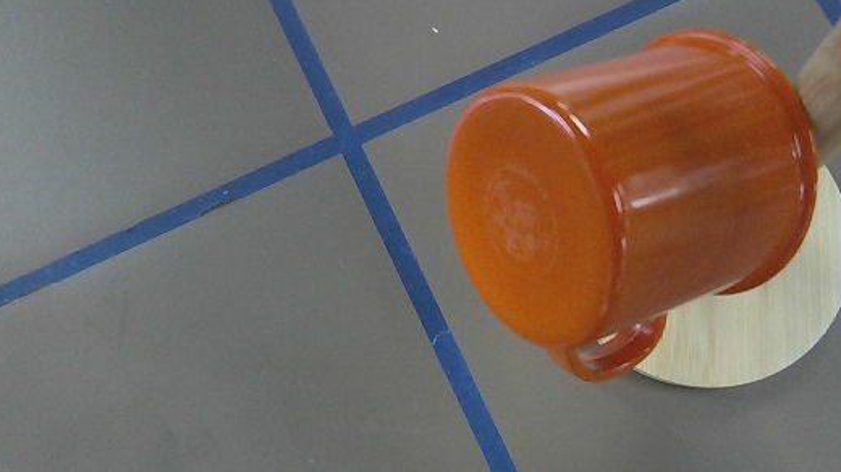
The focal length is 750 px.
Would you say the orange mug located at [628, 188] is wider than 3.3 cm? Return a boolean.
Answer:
True
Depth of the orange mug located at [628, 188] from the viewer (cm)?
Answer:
16.1 cm
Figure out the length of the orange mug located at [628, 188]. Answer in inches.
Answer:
3.7 in
